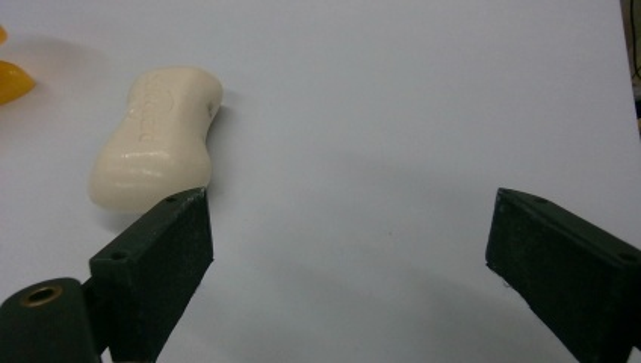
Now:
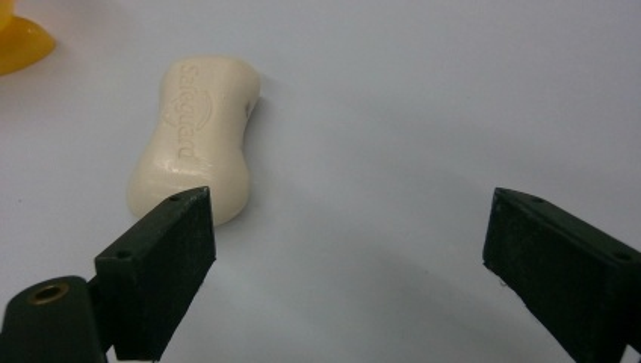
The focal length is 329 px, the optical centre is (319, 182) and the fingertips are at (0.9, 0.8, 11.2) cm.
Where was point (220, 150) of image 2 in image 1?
[179, 135]
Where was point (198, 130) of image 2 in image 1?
[159, 120]
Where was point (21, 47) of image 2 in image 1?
[3, 86]
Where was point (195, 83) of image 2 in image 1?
[159, 86]
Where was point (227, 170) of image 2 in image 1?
[186, 151]
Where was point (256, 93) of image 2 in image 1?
[218, 97]
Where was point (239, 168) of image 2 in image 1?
[199, 151]
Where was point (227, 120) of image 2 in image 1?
[188, 112]
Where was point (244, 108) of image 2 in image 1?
[206, 106]
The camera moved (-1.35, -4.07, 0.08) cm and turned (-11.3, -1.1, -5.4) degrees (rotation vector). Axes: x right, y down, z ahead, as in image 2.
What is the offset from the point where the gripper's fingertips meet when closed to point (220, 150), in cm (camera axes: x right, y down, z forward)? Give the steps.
In image 1: (179, 135)
Lens distortion: small
With the camera's turn undone = (179, 135) rotated by (11.3, 1.1, 5.4) degrees = (188, 53)
Parallax in y = 53 - 150 = -97 px
Pixels from centre = 53 - 182 = -129 px
Depth = (focal length · move down - pixels from centre · move ahead) / parallax = (329 · (-4.07) - (-129) · 0.08) / (-97) = (-1339.03 - (-10.32)) / (-97) = -1328.71 / (-97) = 13.7 cm
Right of the camera = (x - centre x) · depth / focal length = (220 - 319) · 13.7 / 329 = -4.1 cm
Down from the camera = (y - centre y) · depth / focal length = (150 - 182) · 13.7 / 329 = -1.3 cm
Offset = (right, down, depth) - fingertips = (-4.1, -1.3, 13.7) - (0.9, 0.8, 11.2) = (-5.0, -2.1, 2.5) cm
Is that point where the fingertips would close? no
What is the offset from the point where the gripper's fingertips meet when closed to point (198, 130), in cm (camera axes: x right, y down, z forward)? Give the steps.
In image 1: (159, 120)
Lens distortion: small
With the camera's turn undone = (159, 120) rotated by (11.3, 1.1, 5.4) degrees = (167, 34)
Parallax in y = 34 - 130 = -96 px
Pixels from centre = 34 - 182 = -148 px
Depth = (focal length · move down - pixels from centre · move ahead) / parallax = (329 · (-4.07) - (-148) · 0.08) / (-96) = (-1339.03 - (-11.84)) / (-96) = -1327.19 / (-96) = 13.8 cm
Right of the camera = (x - centre x) · depth / focal length = (198 - 319) · 13.8 / 329 = -5.1 cm
Down from the camera = (y - centre y) · depth / focal length = (130 - 182) · 13.8 / 329 = -2.2 cm
Offset = (right, down, depth) - fingertips = (-5.1, -2.2, 13.8) - (0.9, 0.8, 11.2) = (-6.0, -3.0, 2.6) cm
Is that point where the fingertips would close? no
